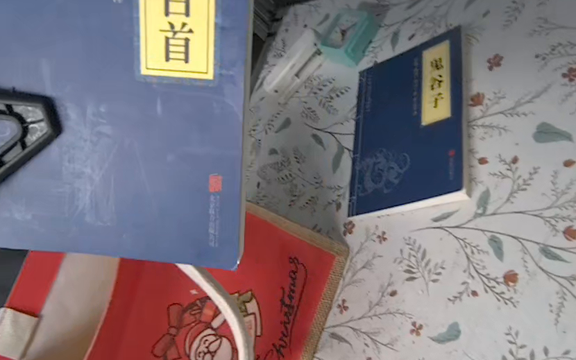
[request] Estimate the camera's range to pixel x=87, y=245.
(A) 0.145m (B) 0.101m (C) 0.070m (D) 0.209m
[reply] (D) 0.209m
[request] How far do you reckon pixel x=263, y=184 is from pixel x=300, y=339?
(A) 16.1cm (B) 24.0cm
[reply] (B) 24.0cm
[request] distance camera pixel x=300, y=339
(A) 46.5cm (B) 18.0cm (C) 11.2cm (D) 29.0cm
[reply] (A) 46.5cm
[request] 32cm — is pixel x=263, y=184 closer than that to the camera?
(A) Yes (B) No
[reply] (B) No
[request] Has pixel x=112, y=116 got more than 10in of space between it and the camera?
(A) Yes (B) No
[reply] (B) No
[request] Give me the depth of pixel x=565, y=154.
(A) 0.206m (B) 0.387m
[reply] (B) 0.387m
